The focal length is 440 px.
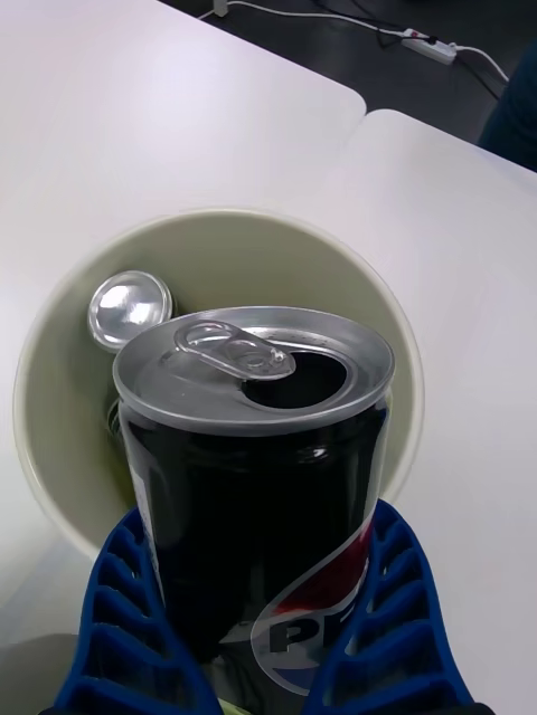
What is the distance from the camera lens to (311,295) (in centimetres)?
28.8

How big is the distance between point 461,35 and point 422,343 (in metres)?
2.24

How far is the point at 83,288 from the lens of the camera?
249mm

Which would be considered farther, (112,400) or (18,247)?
(18,247)

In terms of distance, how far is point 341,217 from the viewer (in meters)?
0.54

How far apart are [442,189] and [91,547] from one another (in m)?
0.56

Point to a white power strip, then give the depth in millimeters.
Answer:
(431, 46), 1952 millimeters

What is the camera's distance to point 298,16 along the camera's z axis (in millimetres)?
2050

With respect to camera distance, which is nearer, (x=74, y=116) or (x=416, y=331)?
(x=416, y=331)

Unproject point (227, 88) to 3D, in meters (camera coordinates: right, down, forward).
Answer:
(-0.055, -0.381, 0.613)

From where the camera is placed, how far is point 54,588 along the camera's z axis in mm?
384

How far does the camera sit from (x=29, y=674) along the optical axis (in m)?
0.36

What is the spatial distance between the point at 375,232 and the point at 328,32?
6.596ft

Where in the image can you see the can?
[256,480]

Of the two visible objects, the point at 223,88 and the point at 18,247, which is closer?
the point at 18,247

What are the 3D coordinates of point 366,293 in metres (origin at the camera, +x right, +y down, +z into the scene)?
(0.057, -0.038, 0.254)

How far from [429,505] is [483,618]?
0.10 m

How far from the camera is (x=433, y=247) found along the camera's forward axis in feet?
1.72

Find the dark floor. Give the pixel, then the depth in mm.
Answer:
[370, 66], 1929 mm

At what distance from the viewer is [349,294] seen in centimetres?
26.4
